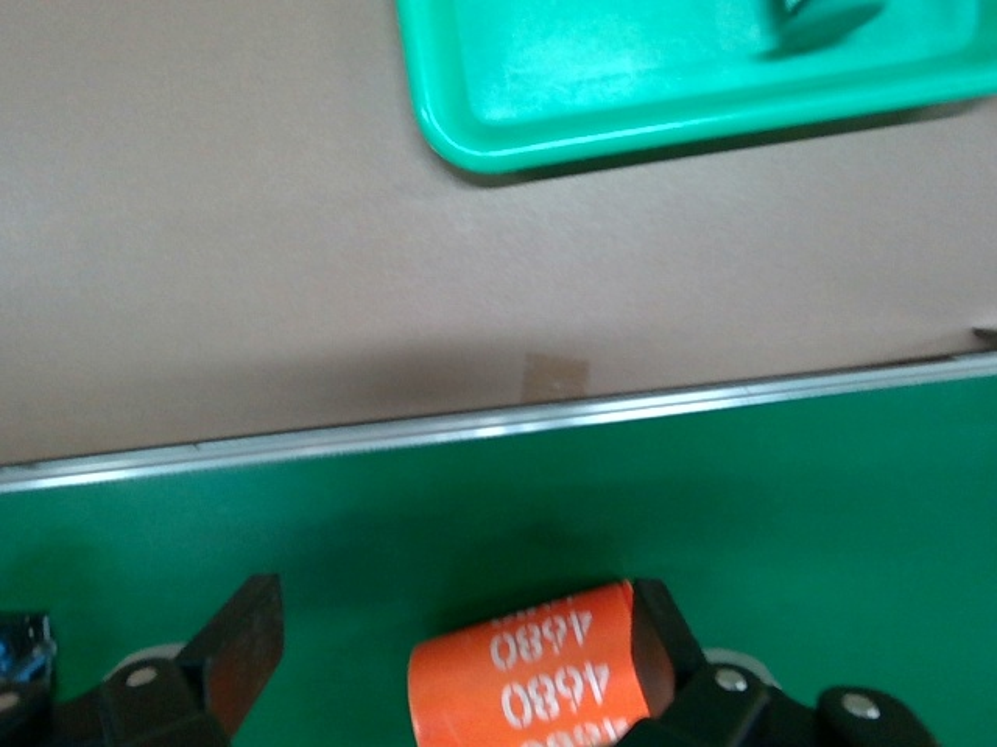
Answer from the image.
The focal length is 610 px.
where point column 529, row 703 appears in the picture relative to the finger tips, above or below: Below
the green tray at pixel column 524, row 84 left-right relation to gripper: Right
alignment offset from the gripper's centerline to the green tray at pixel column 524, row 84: 21 millimeters to the right; 171 millimeters up
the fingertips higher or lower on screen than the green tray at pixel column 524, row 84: Lower
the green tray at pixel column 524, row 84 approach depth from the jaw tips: 108 millimeters
